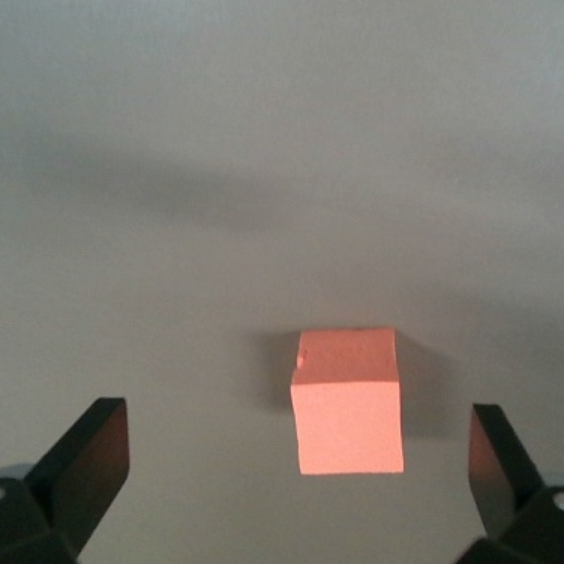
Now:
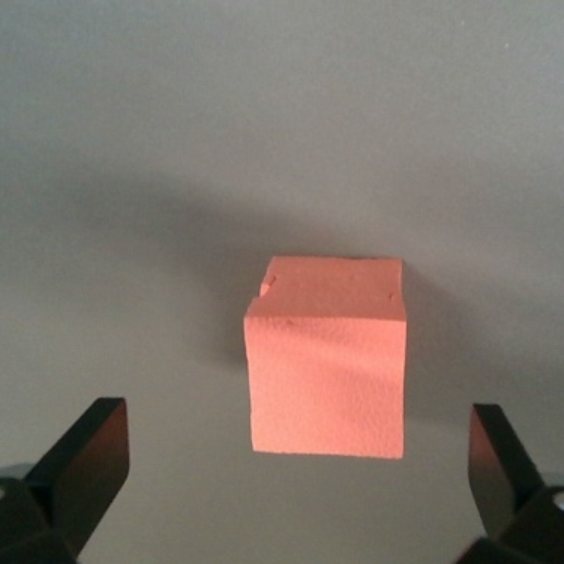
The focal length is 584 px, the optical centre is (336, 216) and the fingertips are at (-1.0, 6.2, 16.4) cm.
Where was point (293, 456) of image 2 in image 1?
[328, 475]
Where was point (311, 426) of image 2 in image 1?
[340, 455]
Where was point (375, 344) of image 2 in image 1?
[380, 398]
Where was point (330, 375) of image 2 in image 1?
[350, 420]
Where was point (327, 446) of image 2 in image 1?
[351, 467]
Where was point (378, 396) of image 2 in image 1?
[384, 432]
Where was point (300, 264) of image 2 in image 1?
[322, 338]
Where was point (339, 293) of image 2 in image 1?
[352, 361]
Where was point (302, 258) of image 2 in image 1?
[323, 332]
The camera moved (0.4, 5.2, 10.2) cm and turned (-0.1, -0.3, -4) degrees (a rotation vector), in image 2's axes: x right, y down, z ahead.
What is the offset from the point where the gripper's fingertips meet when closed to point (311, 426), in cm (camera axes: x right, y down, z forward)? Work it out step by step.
Same point in image 1: (340, 455)
Lens distortion: small
Corrected for the turn = (340, 455) rotated by (0.1, 0.3, 4) degrees = (326, 454)
Disparity in y = 454 - 426 = 28 px
Pixels from centre = 454 - 216 = 238 px
Depth = (focal length × move down - pixels from centre × move ahead) / disparity = (584 × 5.2 - 238 × 10.2) / 28 = (3036.8 - 2427.6) / 28 = 609.2 / 28 = 21.8 cm
Right of the camera = (x - centre x) × depth / focal length = (311 - 336) × 21.8 / 584 = -0.9 cm
Down from the camera = (y - centre y) × depth / focal length = (426 - 216) × 21.8 / 584 = 7.8 cm
Offset = (right, down, depth) - fingertips = (-0.9, 7.8, 21.8) - (-1.0, 6.2, 16.4) = (0.1, 1.6, 5.4) cm
Between the fingers? no
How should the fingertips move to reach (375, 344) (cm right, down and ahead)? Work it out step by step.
Same point in image 1: (380, 398)
Lens distortion: small
Corrected for the turn = (380, 398) rotated by (0.1, 0.3, 4) degrees = (370, 400)
Disparity in y = 400 - 344 = 56 px
Pixels from centre = 400 - 216 = 184 px
Depth = (focal length × move down - pixels from centre × move ahead) / disparity = (584 × 5.2 - 184 × 10.2) / 56 = (3036.8 - 1876.8) / 56 = 1160 / 56 = 20.7 cm
Right of the camera = (x - centre x) × depth / focal length = (375 - 336) × 20.7 / 584 = 1.4 cm
Down from the camera = (y - centre y) × depth / focal length = (344 - 216) × 20.7 / 584 = 4.5 cm
Offset = (right, down, depth) - fingertips = (1.4, 4.5, 20.7) - (-1.0, 6.2, 16.4) = (2.4, -1.7, 4.3) cm
Between the fingers? no
